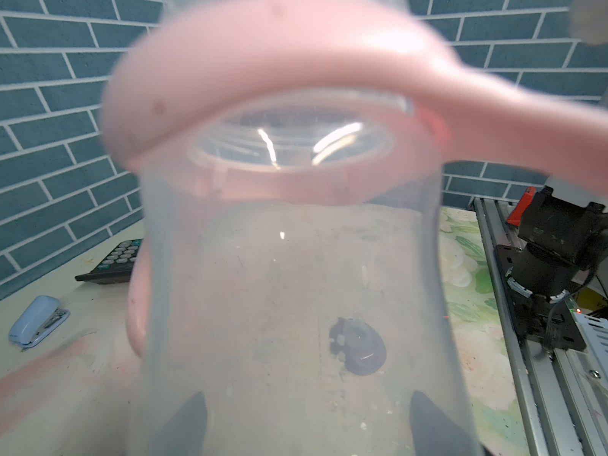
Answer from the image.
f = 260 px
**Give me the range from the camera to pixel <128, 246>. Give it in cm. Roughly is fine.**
Depth: 46 cm.

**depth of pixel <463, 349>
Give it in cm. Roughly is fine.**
Close to 31 cm.

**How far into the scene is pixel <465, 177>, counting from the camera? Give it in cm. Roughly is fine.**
Approximately 65 cm.

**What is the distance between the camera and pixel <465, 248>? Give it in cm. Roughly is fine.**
Around 48 cm.

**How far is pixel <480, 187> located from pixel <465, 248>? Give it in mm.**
I'd say 246 mm.

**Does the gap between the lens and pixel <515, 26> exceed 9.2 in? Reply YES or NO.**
YES

